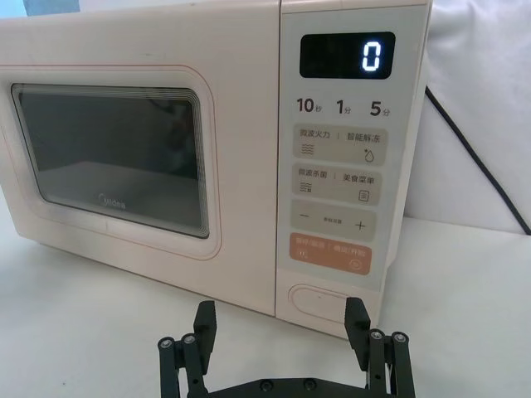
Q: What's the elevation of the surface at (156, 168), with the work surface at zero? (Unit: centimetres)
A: It's 13.1 cm up.
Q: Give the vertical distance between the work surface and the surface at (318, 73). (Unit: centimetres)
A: It's 20.9 cm up.
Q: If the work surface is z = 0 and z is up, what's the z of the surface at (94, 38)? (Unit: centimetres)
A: Its height is 23.2 cm.
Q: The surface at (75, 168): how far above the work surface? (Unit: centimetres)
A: It's 11.8 cm up.
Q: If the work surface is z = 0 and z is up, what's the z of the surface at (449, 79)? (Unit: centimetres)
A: It's 19.3 cm up.
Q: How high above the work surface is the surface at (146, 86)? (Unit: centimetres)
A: Its height is 19.8 cm.
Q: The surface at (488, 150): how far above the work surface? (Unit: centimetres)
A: Its height is 10.9 cm.
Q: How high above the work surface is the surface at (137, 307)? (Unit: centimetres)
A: Its height is 0.0 cm.
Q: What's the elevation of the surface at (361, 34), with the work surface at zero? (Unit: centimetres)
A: Its height is 22.9 cm.
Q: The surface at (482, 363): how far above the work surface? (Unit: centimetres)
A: It's 0.0 cm up.
